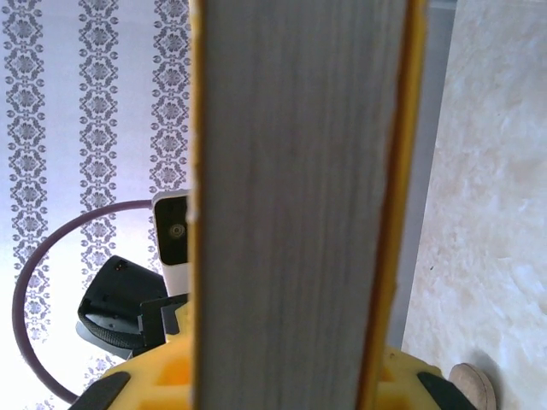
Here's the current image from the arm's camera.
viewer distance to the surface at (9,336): 68.4 cm.
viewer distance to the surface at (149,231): 65.3 cm.
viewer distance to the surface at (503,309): 36.8 cm.
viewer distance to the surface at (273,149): 4.3 cm.
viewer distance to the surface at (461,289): 45.0 cm.
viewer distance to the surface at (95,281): 24.9 cm.
